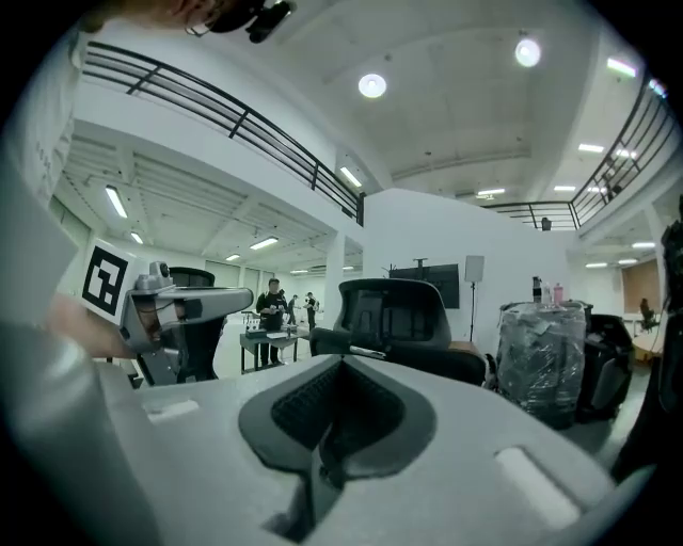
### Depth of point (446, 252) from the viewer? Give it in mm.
2498 millimeters or so.

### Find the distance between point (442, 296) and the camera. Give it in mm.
I'd say 2214 millimeters.

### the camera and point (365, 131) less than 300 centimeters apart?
No

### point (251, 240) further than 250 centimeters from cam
Yes

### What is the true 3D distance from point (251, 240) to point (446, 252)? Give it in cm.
Around 445.2 centimeters.

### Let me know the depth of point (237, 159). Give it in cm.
Looks like 142.8 centimeters.

